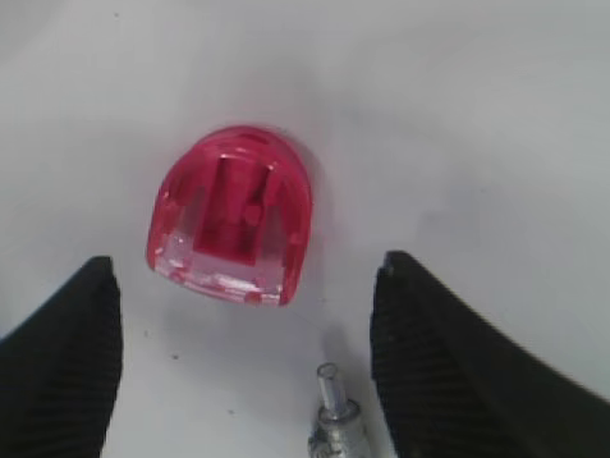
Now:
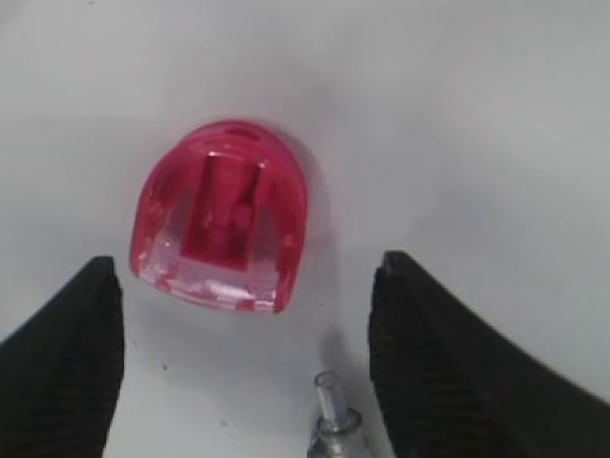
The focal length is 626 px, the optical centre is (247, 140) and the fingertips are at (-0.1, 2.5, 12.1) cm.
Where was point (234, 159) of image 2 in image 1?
[245, 161]
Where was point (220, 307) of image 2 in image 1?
[229, 299]
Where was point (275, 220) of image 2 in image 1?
[282, 219]
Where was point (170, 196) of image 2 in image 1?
[185, 195]
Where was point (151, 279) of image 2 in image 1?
[166, 272]
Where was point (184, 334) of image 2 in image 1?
[195, 326]
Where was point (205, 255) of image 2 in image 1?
[216, 250]
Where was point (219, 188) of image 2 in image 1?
[231, 188]
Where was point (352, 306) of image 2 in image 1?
[353, 300]
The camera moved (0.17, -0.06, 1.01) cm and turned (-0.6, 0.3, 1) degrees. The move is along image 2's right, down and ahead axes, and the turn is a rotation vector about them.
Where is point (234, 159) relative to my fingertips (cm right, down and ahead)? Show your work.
Same point in image 1: (245, 161)
Lens distortion: small
Corrected for the turn = (245, 161) rotated by (0.6, -0.3, -1) degrees = (242, 155)
Shift in x = 242 − 234 = 8 px, too small to triangulate
Depth ≈ 13.0 cm
Right of the camera = (x − centre x) × depth ÷ focal length = (234 − 247) × 13.0 ÷ 626 = -0.3 cm
Down from the camera = (y − centre y) × depth ÷ focal length = (159 − 140) × 13.0 ÷ 626 = 0.4 cm
Offset = (right, down, depth) − fingertips = (-0.3, 0.4, 13.0) − (-0.1, 2.5, 12.1) = (-0.2, -2.1, 0.9) cm
Between the fingers? no
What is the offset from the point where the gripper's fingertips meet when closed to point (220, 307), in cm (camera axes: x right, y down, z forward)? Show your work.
Same point in image 1: (229, 299)
Lens distortion: small
Corrected for the turn = (229, 299) rotated by (0.6, -0.3, -1) degrees = (228, 292)
Shift in y = 292 − 307 = -15 px
Pixels from centre = 292 − 140 = 152 px
Depth = (focal length × move down − pixels from centre × move ahead) ÷ shift = (626 × (-0.06) − 152 × 1.01) ÷ (-15) = (-37.56 − 153.52) ÷ (-15) = -191.08 ÷ (-15) = 12.7 cm
Right of the camera = (x − centre x) × depth ÷ focal length = (220 − 247) × 12.7 ÷ 626 = -0.5 cm
Down from the camera = (y − centre y) × depth ÷ focal length = (307 − 140) × 12.7 ÷ 626 = 3.4 cm
Offset = (right, down, depth) − fingertips = (-0.5, 3.4, 12.7) − (-0.1, 2.5, 12.1) = (-0.4, 0.9, 0.6) cm
Between the fingers? maybe
